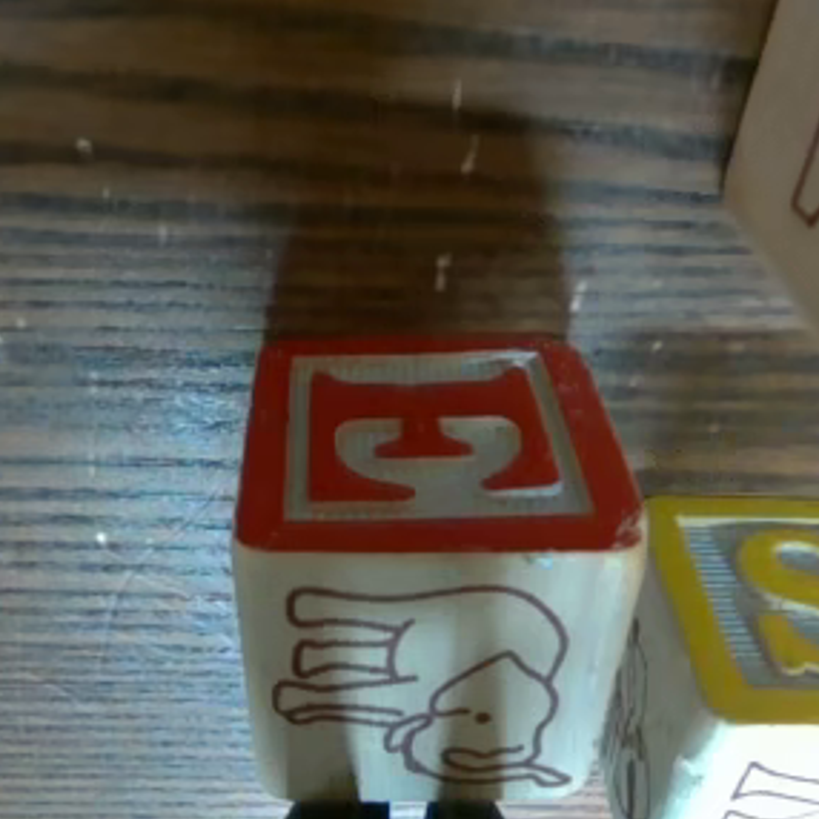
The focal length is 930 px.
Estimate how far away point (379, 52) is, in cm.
7.2
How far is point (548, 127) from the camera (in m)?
0.08
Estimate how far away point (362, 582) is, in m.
0.07
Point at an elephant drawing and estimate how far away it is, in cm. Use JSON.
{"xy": [430, 665], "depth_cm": 7.1}
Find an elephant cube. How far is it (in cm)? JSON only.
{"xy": [442, 548], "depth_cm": 6.4}
